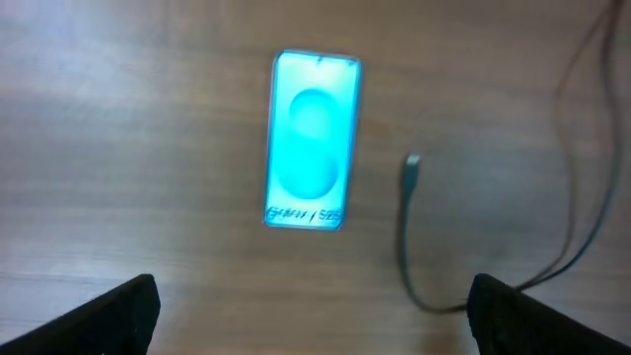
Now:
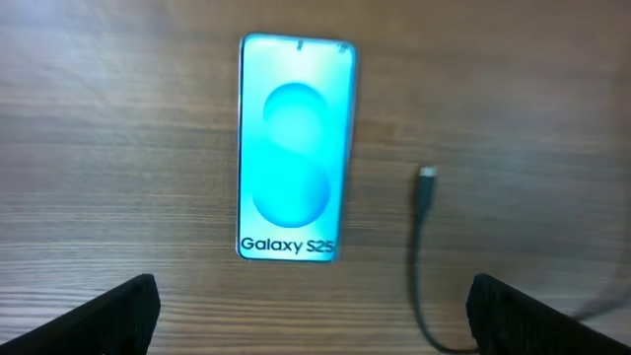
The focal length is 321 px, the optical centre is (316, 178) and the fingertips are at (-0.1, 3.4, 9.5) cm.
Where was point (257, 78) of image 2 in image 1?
[286, 84]
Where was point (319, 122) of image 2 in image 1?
[331, 119]
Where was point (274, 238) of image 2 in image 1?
[294, 207]
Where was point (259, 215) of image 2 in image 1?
[283, 188]
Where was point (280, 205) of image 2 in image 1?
[299, 181]
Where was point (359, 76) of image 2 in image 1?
[362, 85]
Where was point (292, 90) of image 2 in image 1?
[311, 94]
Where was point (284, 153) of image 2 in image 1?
[304, 141]
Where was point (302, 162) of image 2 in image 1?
[317, 148]
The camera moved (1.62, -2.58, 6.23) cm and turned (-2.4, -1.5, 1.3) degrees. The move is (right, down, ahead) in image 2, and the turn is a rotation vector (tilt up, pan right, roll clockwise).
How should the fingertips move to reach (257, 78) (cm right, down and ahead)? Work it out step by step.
Match in image 1: (286, 84)
Lens distortion: small
With the camera's turn undone = (286, 84) rotated by (2.4, 1.5, -1.3) degrees = (292, 70)
Parallax in x = 292 − 257 = 35 px
Pixels from centre = 292 − 316 = -24 px
Depth = (focal length × move right − pixels from centre × move ahead) ÷ parallax = (321 × 1.62 − (-24) × 6.23) ÷ 35 = (520.02 − (-149.52)) ÷ 35 = 669.54 ÷ 35 = 19.1 cm
Right of the camera = (x − centre x) × depth ÷ focal length = (257 − 316) × 19.1 ÷ 321 = -3.5 cm
Down from the camera = (y − centre y) × depth ÷ focal length = (78 − 178) × 19.1 ÷ 321 = -6.0 cm
Offset = (right, down, depth) − fingertips = (-3.5, -6.0, 19.1) − (-0.1, 3.4, 9.5) = (-3.4, -9.4, 9.6) cm
Between the fingers? no
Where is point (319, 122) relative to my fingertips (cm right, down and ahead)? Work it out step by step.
Match in image 1: (331, 119)
Lens distortion: small
With the camera's turn undone = (331, 119) rotated by (2.4, 1.5, -1.3) degrees = (338, 104)
Parallax in x = 338 − 319 = 19 px
Pixels from centre = 338 − 316 = 22 px
Depth = (focal length × move right − pixels from centre × move ahead) ÷ parallax = (321 × 1.62 − 22 × 6.23) ÷ 19 = (520.02 − 137.06) ÷ 19 = 382.96 ÷ 19 = 20.2 cm
Right of the camera = (x − centre x) × depth ÷ focal length = (319 − 316) × 20.2 ÷ 321 = 0.2 cm
Down from the camera = (y − centre y) × depth ÷ focal length = (122 − 178) × 20.2 ÷ 321 = -3.5 cm
Offset = (right, down, depth) − fingertips = (0.2, -3.5, 20.2) − (-0.1, 3.4, 9.5) = (0.3, -6.9, 10.7) cm
Between the fingers? no
